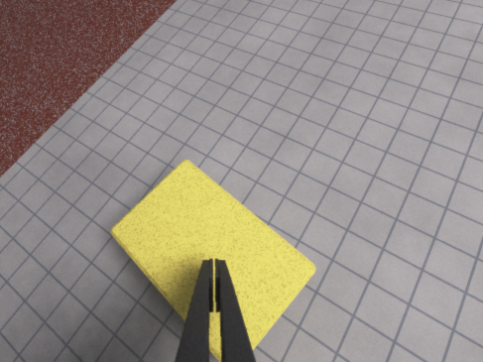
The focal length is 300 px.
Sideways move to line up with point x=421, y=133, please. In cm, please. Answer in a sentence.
The side offset from the fingertips to point x=421, y=133 works out to 13.6 cm to the right.

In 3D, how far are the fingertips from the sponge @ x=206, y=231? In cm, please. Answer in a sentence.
The distance from the fingertips to the sponge @ x=206, y=231 is 2.8 cm.

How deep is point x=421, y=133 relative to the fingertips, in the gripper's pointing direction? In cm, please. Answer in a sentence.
Looking down the gripper's axis, the fingertips are behind point x=421, y=133 by 7.6 cm.

